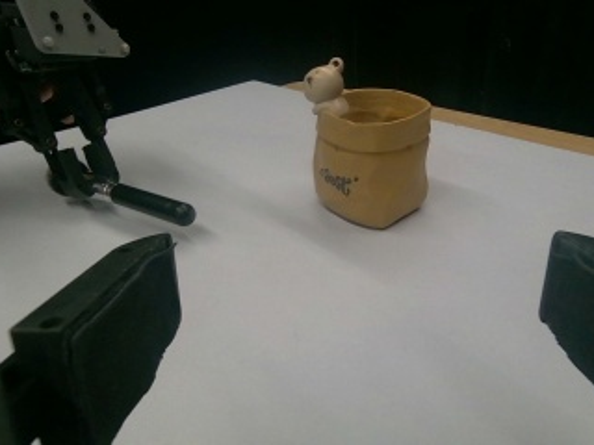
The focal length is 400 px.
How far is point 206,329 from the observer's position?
0.721 feet

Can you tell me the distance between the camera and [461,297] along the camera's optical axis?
0.217m

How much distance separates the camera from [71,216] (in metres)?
0.345

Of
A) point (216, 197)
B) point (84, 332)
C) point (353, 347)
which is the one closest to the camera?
point (84, 332)

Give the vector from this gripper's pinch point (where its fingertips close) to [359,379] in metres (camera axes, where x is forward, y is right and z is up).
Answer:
(0.070, 0.012, -0.065)

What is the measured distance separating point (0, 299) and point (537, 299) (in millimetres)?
316

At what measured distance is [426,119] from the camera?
0.251 meters

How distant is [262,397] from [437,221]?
0.173m

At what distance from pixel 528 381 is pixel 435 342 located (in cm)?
4.3

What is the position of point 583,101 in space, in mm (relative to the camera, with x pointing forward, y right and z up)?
(1697, 1274, 541)

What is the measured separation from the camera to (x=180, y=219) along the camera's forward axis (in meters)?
0.283

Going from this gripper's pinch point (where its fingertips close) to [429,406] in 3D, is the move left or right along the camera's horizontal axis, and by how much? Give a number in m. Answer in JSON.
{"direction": "right", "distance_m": 0.040}

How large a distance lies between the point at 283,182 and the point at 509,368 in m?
0.237

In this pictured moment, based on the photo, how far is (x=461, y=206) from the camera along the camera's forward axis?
29.6 centimetres

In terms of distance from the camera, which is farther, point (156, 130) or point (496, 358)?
point (156, 130)

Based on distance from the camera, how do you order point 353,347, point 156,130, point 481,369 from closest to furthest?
1. point 481,369
2. point 353,347
3. point 156,130

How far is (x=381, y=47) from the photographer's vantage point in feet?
5.225

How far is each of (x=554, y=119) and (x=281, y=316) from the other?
6.711 feet

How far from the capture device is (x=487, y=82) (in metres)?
1.469

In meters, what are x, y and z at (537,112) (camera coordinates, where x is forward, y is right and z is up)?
(1.804, 1.124, 0.517)

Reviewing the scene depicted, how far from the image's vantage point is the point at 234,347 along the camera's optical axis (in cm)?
20.6

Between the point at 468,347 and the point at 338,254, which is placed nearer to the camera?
the point at 468,347

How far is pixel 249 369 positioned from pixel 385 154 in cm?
14.7

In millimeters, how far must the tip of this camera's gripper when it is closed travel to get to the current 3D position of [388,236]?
169

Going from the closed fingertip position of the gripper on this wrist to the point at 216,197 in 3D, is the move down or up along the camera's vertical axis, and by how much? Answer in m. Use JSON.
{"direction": "up", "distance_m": 0.028}

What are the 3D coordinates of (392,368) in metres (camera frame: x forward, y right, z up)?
(0.185, 0.045, -0.068)

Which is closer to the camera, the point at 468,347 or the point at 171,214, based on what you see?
the point at 468,347
